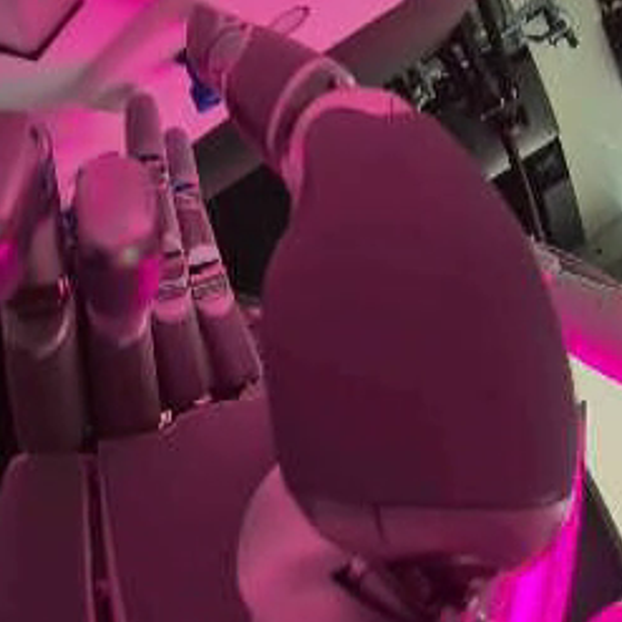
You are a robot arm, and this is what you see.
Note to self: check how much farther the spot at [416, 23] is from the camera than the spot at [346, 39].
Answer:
roughly 2.5 inches
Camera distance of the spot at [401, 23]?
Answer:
roughly 10.2 inches
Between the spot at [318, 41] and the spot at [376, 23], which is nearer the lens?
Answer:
the spot at [318, 41]
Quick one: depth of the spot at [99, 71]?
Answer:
roughly 3.5 inches
